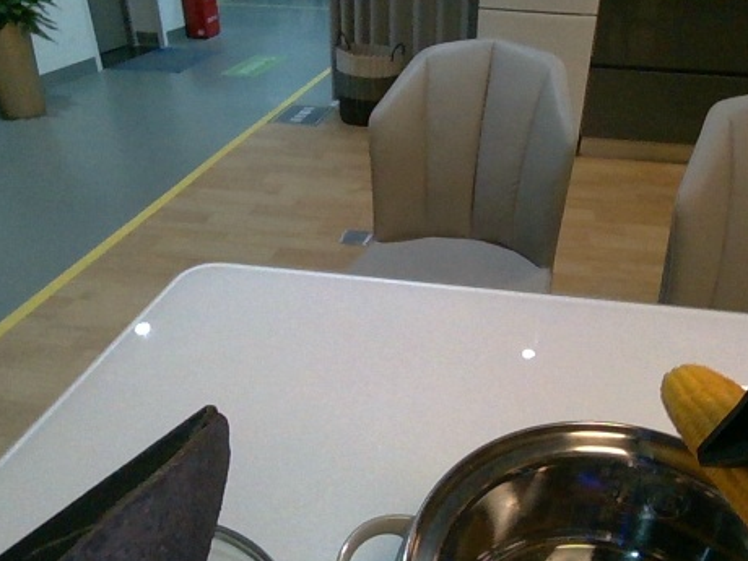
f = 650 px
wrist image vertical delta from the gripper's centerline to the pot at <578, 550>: 10.8 inches down
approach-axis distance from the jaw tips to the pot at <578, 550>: 7.8 inches
